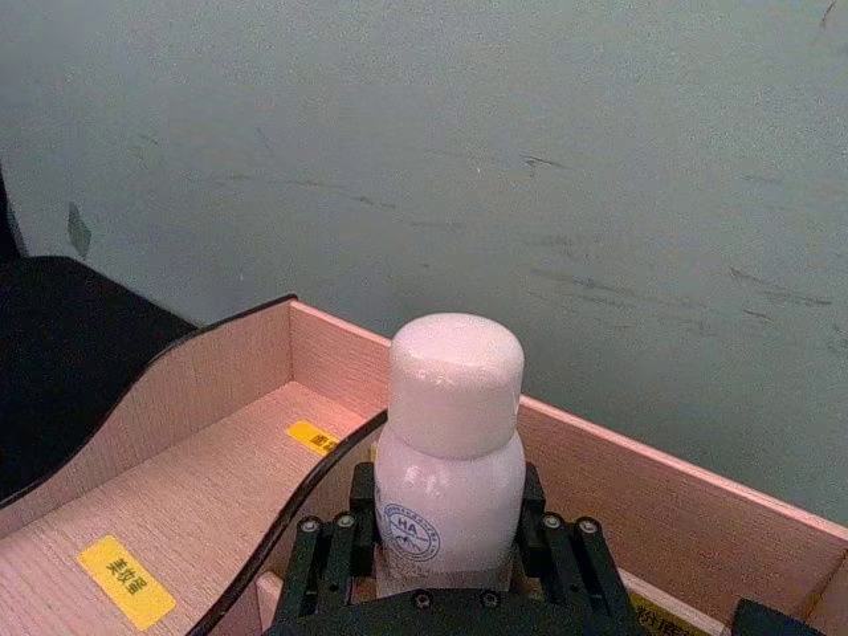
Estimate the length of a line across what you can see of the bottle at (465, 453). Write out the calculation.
Actual size ≈ 3.8 cm
Opposite edges: (376, 454), (523, 453)
Size in pixels = √((523 − 376)² + (454 − 453)²) = 147 px
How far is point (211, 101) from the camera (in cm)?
42.0
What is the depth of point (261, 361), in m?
0.300
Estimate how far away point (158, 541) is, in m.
0.215
